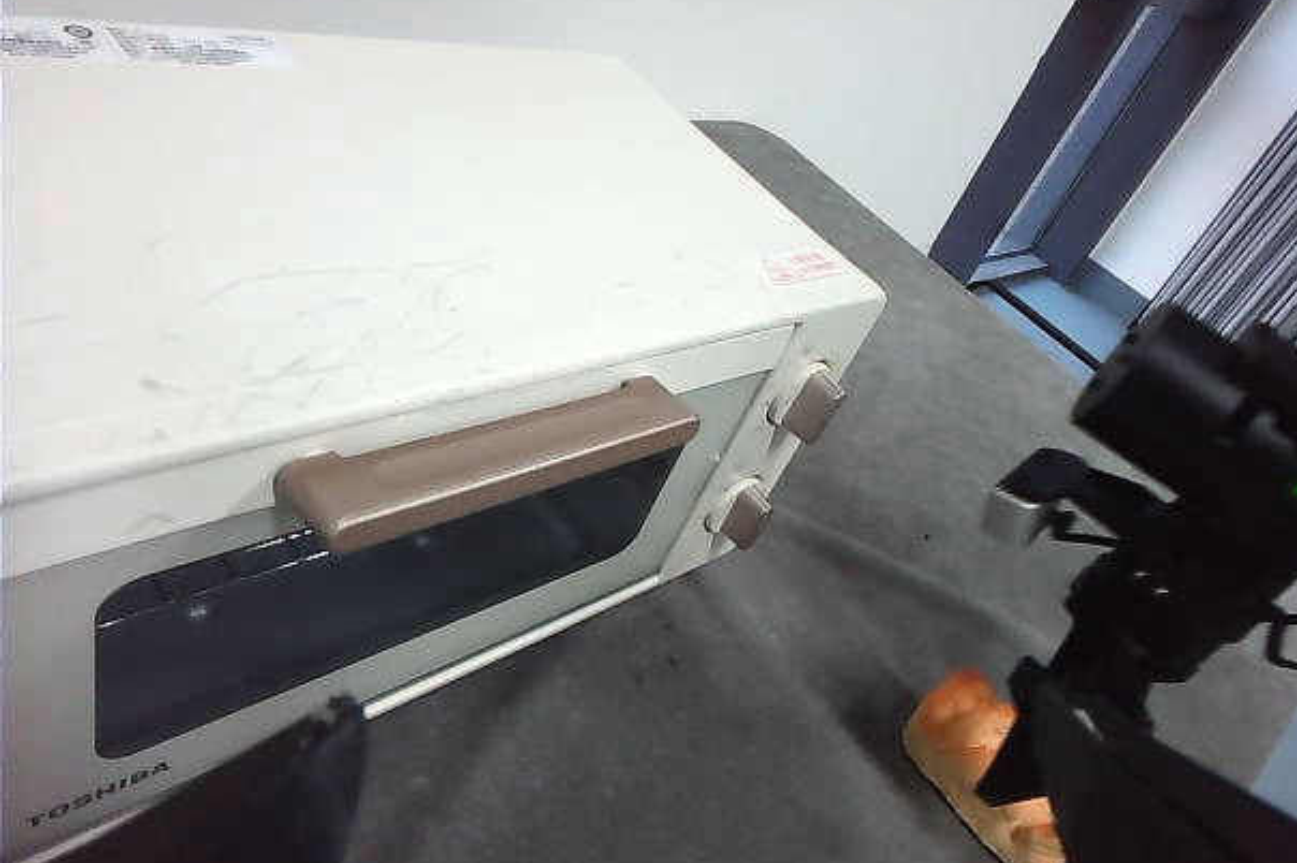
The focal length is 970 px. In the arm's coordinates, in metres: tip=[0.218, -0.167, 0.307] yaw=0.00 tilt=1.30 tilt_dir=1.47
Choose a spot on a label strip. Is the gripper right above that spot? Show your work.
Label strip: at (142, 41)
Spot straight below the gripper: below the picture
Error right in the picture: about -0.193 m
Error up in the picture: about 0.289 m
Picture right, in the arm's axes = (cos(yaw), sin(yaw)) = (cos(0.00), sin(0.00)) = (1.000, 0.000)
Picture up, in the arm's axes = (-sin(yaw), cos(yaw)) = (0.000, 1.000)
Move = error right * picture right + error up * picture up = -0.193 * (1.000, 0.000) + 0.289 * (0.000, 1.000) = (-0.193, 0.289) m
Goal = tip + move = (0.218, -0.167) + (-0.193, 0.289) = (0.025, 0.122) m
Length of the move = sqrt((-0.193)^2 + 0.289^2) = 0.348 m
Lined up (within 0.02 m)? 0.348 >= 0.02, so no
